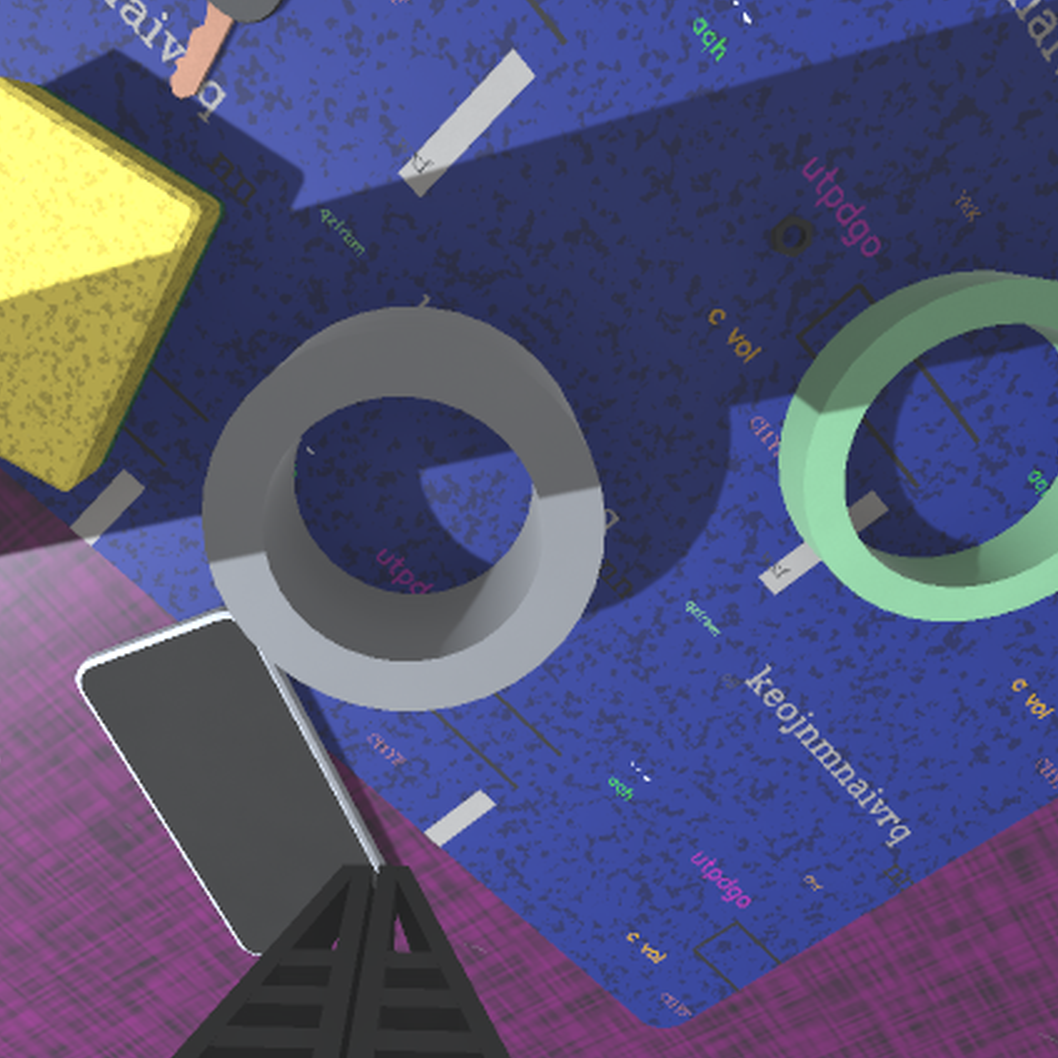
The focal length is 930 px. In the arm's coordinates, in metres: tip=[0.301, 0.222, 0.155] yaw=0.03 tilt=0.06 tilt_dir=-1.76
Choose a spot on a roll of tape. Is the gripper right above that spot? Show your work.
Roll of tape: at (353, 615)
Spot straight below the gripper: (434, 470)
Error right in the picture ≈ -0.023 m
Error up in the picture ≈ -0.038 m
Picture right, in the arm's axes = (cos(yaw), sin(yaw)) = (cos(0.03), sin(0.03)) = (1.000, 0.030)
Picture up, in the arm's axes = (-sin(yaw), cos(yaw)) = (-0.030, 1.000)
Move = error right · picture right + error up · picture up = -0.023 · (1.000, 0.030) + (-0.038) · (-0.030, 1.000) = (-0.022, -0.039) m
New position = tip + move = (0.301, 0.222) + (-0.022, -0.039) = (0.279, 0.183) m
Length of the move = √((-0.022)² + (-0.039)²) = 0.045 m
Lined up (within 0.02 m)? 0.045 ≥ 0.02, so no
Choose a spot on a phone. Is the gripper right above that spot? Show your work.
Phone: at (230, 769)
Spot straight below the gripper: (434, 470)
Error right in the picture ≈ -0.071 m
Error up in the picture ≈ -0.109 m
Picture right, in the arm's axes = (cos(yaw), sin(yaw)) = (cos(0.03), sin(0.03)) = (1.000, 0.030)
Picture up, in the arm's axes = (-sin(yaw), cos(yaw)) = (-0.030, 1.000)
Move = error right · picture right + error up · picture up = -0.071 · (1.000, 0.030) + (-0.109) · (-0.030, 1.000) = (-0.068, -0.111) m
New position = tip + move = (0.301, 0.222) + (-0.068, -0.111) = (0.233, 0.111) m
Length of the move = √((-0.068)² + (-0.111)²) = 0.130 m
Lined up (within 0.02 m)? 0.130 ≥ 0.02, so no
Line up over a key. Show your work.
Key: at (215, 36)
Spot straight below the gripper: (434, 470)
Error right in the picture ≈ -0.058 m
Error up in the picture ≈ 0.118 m
Picture right, in the arm's axes = (cos(yaw), sin(yaw)) = (cos(0.03), sin(0.03)) = (1.000, 0.030)
Picture up, in the arm's axes = (-sin(yaw), cos(yaw)) = (-0.030, 1.000)
Move = error right · picture right + error up · picture up = -0.058 · (1.000, 0.030) + 0.118 · (-0.030, 1.000) = (-0.062, 0.116) m
New position = tip + move = (0.301, 0.222) + (-0.062, 0.116) = (0.239, 0.338) m
Length of the move = √((-0.062)² + 0.116²) = 0.132 m
Lined up already (within 0.02 m)? 0.132 ≥ 0.02, so no
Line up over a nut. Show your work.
Nut: at (802, 240)
Spot straight below the gripper: (434, 470)
Error right in the picture ≈ 0.102 m
Error up in the picture ≈ 0.069 m
Picture right, in the arm's axes = (cos(yaw), sin(yaw)) = (cos(0.03), sin(0.03)) = (1.000, 0.030)
Picture up, in the arm's axes = (-sin(yaw), cos(yaw)) = (-0.030, 1.000)
Move = error right · picture right + error up · picture up = 0.102 · (1.000, 0.030) + 0.069 · (-0.030, 1.000) = (0.100, 0.072) m
New position = tip + move = (0.301, 0.222) + (0.100, 0.072) = (0.401, 0.294) m
Length of the move = √(0.100² + 0.072²) = 0.123 m
Lined up already (within 0.02 m)? 0.123 ≥ 0.02, so no
